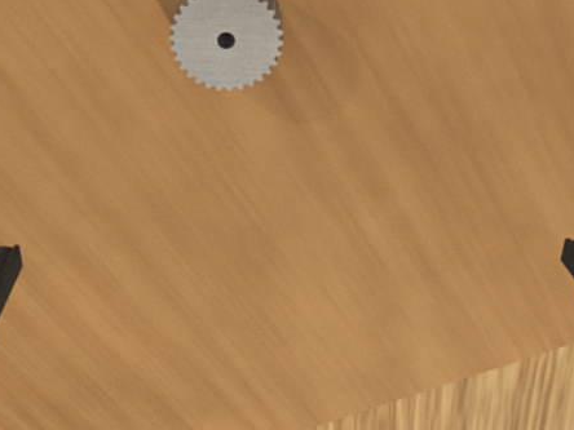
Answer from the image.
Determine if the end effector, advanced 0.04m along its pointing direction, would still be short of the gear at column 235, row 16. Yes
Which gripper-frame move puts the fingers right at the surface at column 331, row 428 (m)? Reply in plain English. It's 0.036m right, 0.174m down and 0.113m forward.
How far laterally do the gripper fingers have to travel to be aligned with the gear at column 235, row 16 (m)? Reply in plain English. Roughly 0.010m left.
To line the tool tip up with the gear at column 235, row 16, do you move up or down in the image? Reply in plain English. Direction: up.
